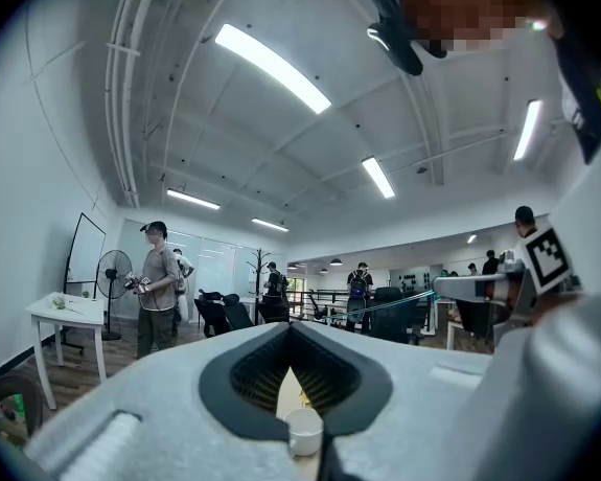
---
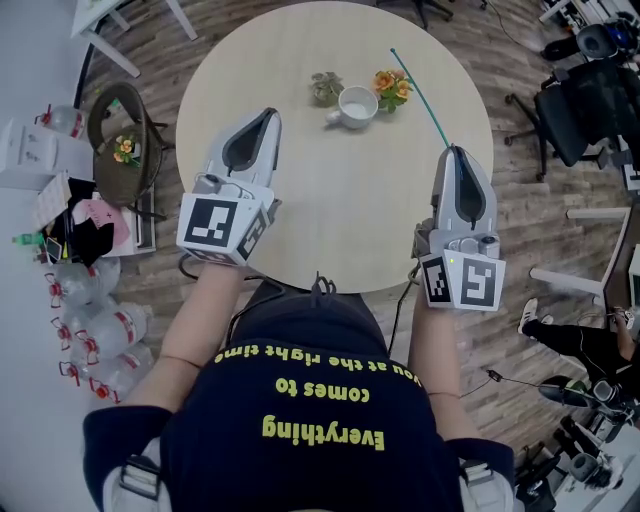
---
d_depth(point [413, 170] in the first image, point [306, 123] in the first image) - 0.8 meters
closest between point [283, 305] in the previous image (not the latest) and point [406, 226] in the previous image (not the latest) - point [283, 305] in the previous image (not the latest)
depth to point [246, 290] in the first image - 4.7 meters
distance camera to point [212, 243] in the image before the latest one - 4.3 meters
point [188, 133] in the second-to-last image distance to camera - 2.3 meters
